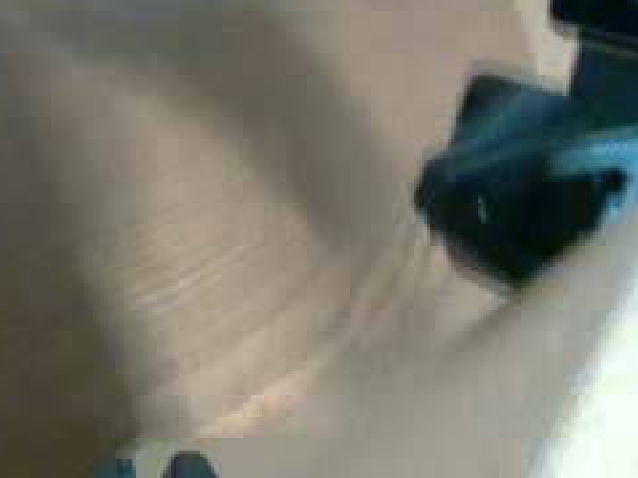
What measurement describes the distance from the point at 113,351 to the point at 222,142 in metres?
0.139

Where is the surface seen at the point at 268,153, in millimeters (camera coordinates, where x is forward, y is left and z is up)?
(485, 30, 48)

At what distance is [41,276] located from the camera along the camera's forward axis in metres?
0.331

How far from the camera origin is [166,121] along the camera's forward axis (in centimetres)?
41.5

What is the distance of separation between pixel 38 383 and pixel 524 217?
0.184 metres

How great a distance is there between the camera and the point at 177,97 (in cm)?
42.5

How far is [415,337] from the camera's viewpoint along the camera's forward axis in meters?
0.582

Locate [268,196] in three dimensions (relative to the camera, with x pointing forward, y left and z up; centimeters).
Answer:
(47.6, 2.9, 2.3)

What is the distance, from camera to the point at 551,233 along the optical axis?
0.873ft

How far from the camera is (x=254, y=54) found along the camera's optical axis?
1.616 ft

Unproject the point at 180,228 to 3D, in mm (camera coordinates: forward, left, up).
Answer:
(407, 67, 5)

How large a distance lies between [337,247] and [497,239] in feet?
0.876

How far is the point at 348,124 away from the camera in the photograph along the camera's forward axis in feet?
1.868

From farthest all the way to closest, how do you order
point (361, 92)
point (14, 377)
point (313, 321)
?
point (361, 92)
point (313, 321)
point (14, 377)

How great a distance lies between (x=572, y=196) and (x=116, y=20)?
0.762ft

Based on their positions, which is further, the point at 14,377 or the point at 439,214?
the point at 14,377

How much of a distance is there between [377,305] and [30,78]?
0.278 meters

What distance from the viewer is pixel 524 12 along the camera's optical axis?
0.918m

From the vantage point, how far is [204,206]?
0.426 meters

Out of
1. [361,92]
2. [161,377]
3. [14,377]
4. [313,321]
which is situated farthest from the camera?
[361,92]

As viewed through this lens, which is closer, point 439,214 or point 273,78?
point 439,214

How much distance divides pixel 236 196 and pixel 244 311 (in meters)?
0.060

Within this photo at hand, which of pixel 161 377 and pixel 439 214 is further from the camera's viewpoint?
pixel 161 377
